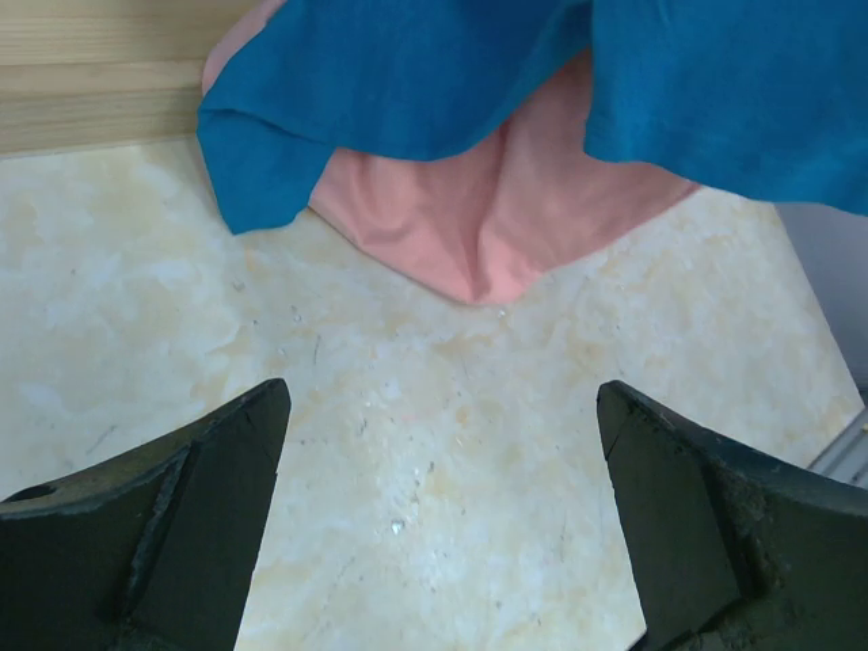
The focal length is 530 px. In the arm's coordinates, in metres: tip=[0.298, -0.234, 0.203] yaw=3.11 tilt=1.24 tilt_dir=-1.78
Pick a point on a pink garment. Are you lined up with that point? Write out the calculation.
Pink garment: at (478, 223)
Where the gripper would land if it went straight down: (302, 453)
Gap right in the picture ≈ 0.082 m
Gap up in the picture ≈ 0.137 m
Picture right, in the arm's axes = (cos(yaw), sin(yaw)) = (cos(3.11), sin(3.11)) = (-1.000, 0.032)
Picture up, in the arm's axes = (-sin(yaw), cos(yaw)) = (-0.032, -1.000)
Move = gap right × picture right + gap up × picture up = 0.082 × (-1.000, 0.032) + 0.137 × (-0.032, -1.000) = (-0.086, -0.134) m
New position = tip + move = (0.298, -0.234) + (-0.086, -0.134) = (0.212, -0.368) m
Distance to move = √((-0.086)² + (-0.134)²) = 0.159 m
Lined up (within 0.02 m)? 0.159 ≥ 0.02, so no
